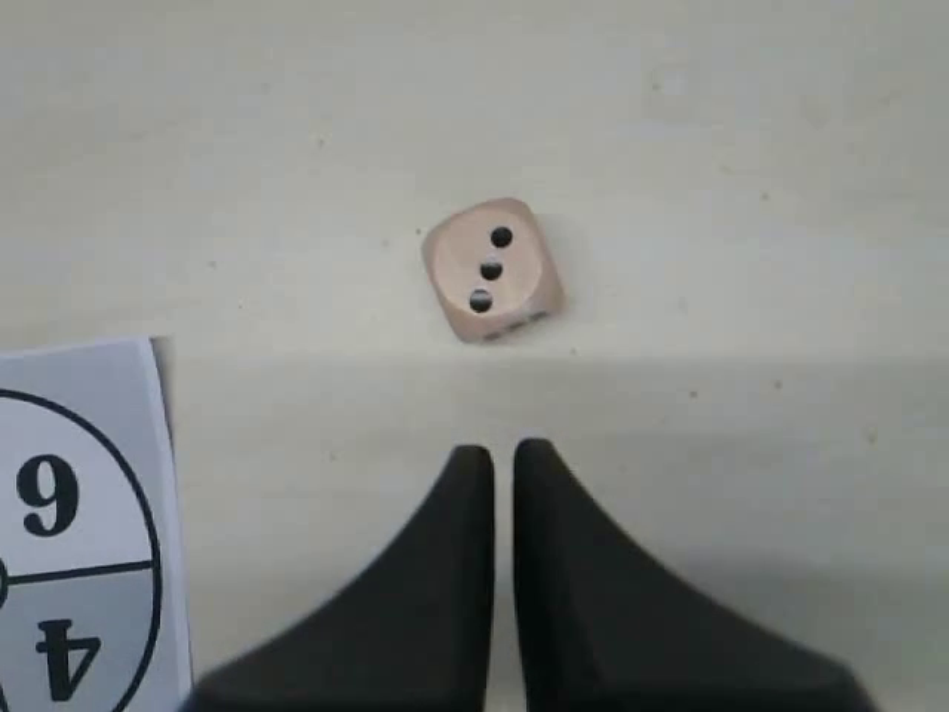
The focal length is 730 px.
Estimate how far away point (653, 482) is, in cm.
19.1
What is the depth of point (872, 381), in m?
0.186
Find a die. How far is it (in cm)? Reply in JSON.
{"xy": [490, 263], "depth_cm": 17.1}
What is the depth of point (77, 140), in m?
0.220
